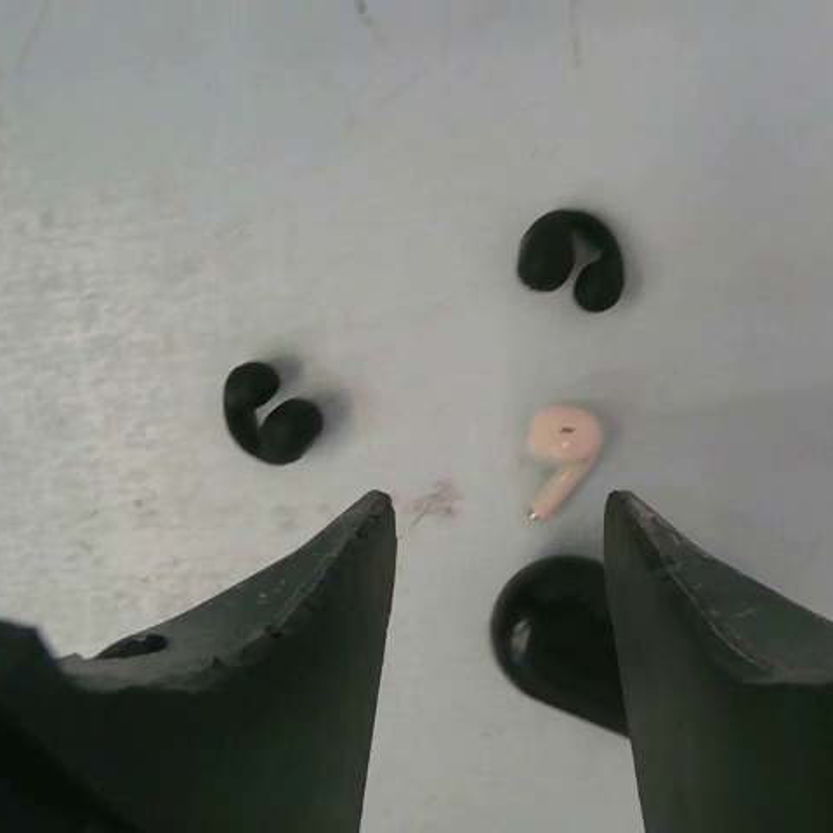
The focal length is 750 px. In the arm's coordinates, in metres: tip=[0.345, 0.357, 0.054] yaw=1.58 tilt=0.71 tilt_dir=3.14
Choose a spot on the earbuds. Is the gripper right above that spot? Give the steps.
Earbuds: pixel (280, 420)
Going straight down, the gripper lands at: (496, 456)
Error right in the picture: about -0.052 m
Error up in the picture: about 0.011 m
Picture right, in the arm's axes = (cos(yaw), sin(yaw)) = (cos(1.58), sin(1.58)) = (-0.009, 1.000)
Picture up, in the arm's axes = (-sin(yaw), cos(yaw)) = (-1.000, -0.009)
Move = error right * picture right + error up * picture up = -0.052 * (-0.009, 1.000) + 0.011 * (-1.000, -0.009) = (-0.011, -0.052) m
Target = tip + move = (0.345, 0.357) + (-0.011, -0.052) = (0.334, 0.305) m
Distance to move = sqrt((-0.011)^2 + (-0.052)^2) = 0.053 m
Lined up (within 0.02 m)? 0.053 >= 0.02, so no
